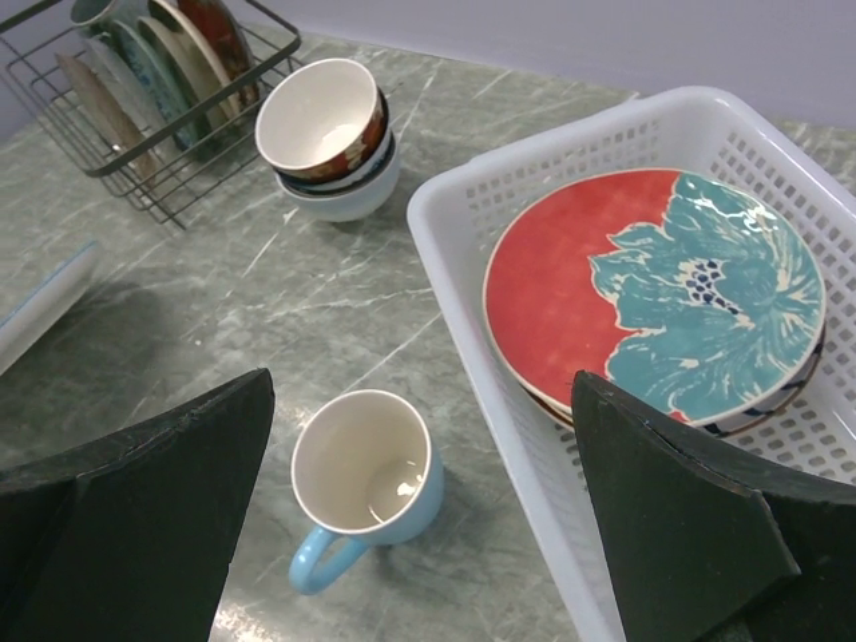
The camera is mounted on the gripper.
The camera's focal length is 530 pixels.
Are my finger tips less than 68 cm off from the bowl seen at (318, 123)? Answer yes or no. yes
Would moving the gripper 6 cm in its pointing direction leave it still before the light blue mug seen at (367, 467)? Answer yes or no. yes
Which way is the white plastic bin seen at (702, 130) from the gripper, left or right? right
Is the teal flower seen at (714, 290) less than 18 cm from where the fingers end? Answer yes or no. no
lateral offset of the light blue mug seen at (367, 467) from the gripper fingers? left: 4.5 cm
How far is the white plastic bin seen at (702, 130) in front of your fingers, counting only the gripper's forward direction? 29.2 cm
